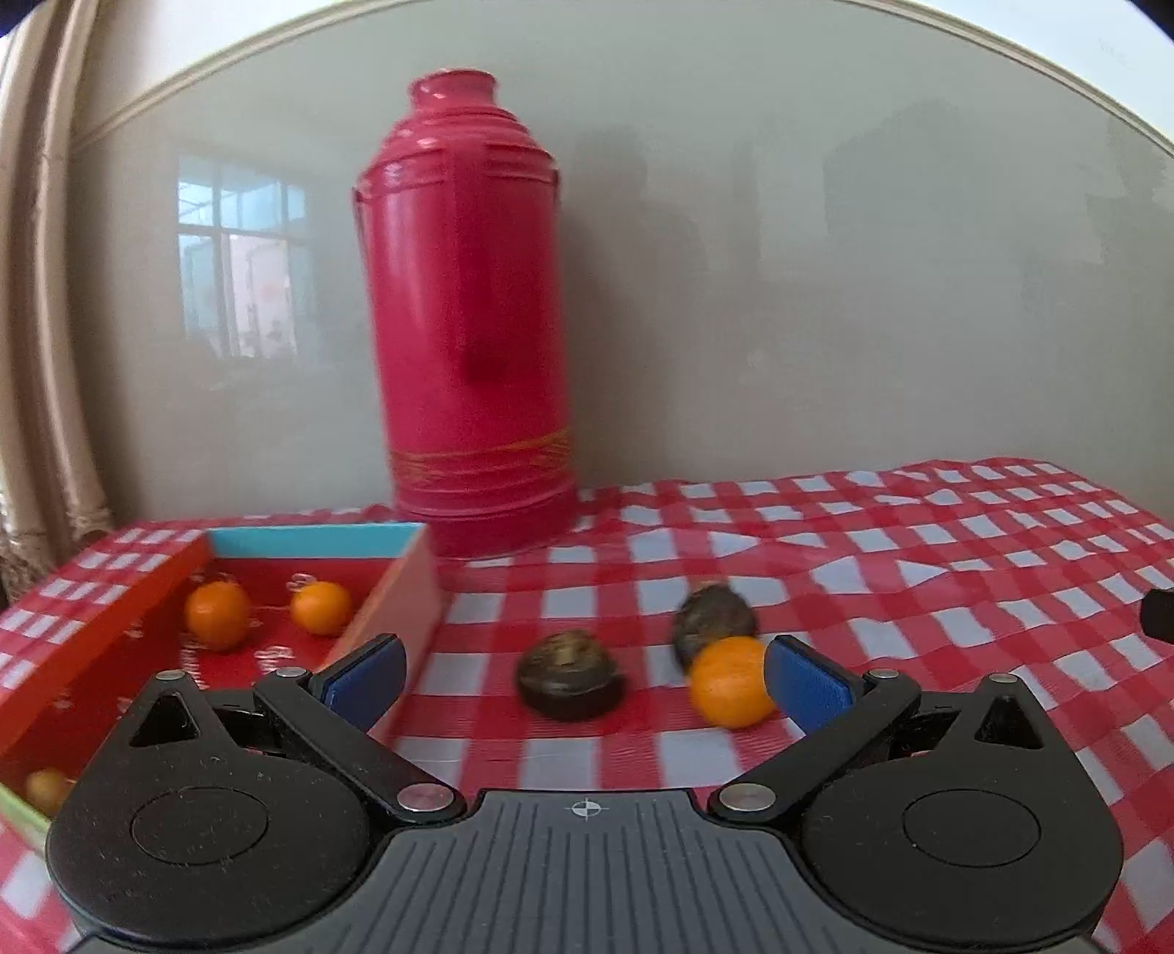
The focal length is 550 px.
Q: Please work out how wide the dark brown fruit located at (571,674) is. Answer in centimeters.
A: 4.3cm
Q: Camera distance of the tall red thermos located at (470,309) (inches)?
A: 12.0in
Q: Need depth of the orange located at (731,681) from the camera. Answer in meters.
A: 0.198m
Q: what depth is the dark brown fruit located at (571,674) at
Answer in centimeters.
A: 21.9cm
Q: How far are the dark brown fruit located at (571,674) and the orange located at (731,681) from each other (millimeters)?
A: 65mm
